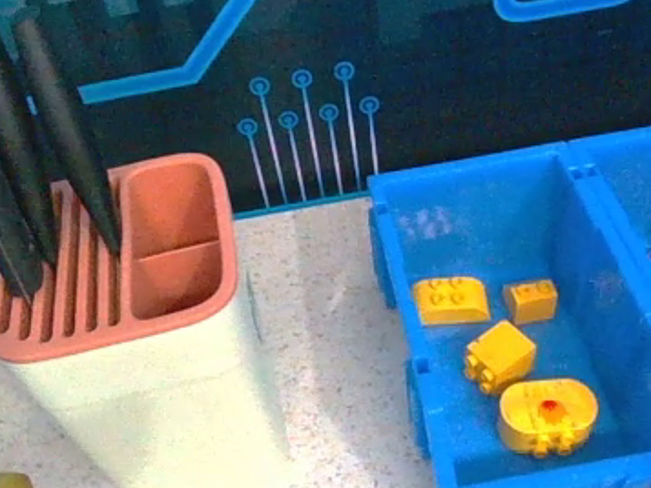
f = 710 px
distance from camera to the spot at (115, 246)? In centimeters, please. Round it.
Estimated at 38 cm.

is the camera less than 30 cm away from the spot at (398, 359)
no

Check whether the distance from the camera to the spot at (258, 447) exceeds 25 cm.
yes

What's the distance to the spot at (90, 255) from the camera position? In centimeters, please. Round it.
It's roughly 39 cm from the lens.

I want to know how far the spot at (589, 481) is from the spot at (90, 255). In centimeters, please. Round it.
Estimated: 31 cm.

